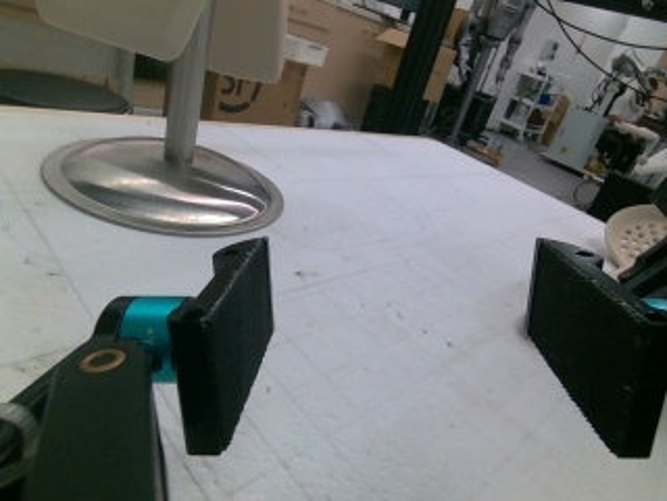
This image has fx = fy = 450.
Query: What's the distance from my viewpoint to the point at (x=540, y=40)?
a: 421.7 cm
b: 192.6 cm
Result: a: 421.7 cm
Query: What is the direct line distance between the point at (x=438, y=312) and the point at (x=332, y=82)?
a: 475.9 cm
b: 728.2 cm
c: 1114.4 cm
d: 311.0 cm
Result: d: 311.0 cm
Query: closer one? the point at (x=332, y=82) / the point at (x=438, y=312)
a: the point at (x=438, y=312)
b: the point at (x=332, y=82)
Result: a: the point at (x=438, y=312)
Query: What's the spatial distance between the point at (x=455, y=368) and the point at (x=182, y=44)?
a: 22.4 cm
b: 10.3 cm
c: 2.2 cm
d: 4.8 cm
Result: a: 22.4 cm
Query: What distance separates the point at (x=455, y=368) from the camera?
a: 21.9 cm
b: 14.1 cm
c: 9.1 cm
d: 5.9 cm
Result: a: 21.9 cm
